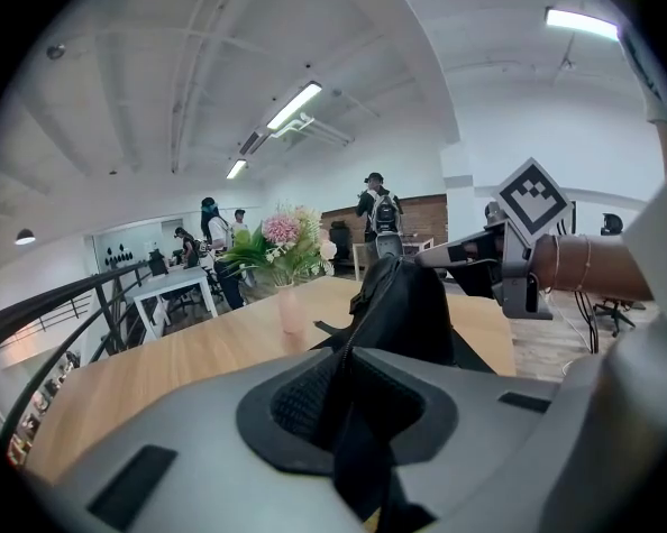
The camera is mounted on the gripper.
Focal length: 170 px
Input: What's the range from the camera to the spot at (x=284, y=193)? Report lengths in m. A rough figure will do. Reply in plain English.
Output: Around 4.7 m.
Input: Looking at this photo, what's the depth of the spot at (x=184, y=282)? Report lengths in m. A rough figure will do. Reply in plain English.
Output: The spot at (x=184, y=282) sits about 1.3 m away.
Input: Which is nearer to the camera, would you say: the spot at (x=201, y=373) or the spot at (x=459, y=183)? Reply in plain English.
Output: Pretty sure it's the spot at (x=201, y=373).
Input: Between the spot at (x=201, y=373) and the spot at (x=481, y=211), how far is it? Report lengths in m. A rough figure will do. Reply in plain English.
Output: I get 3.0 m.
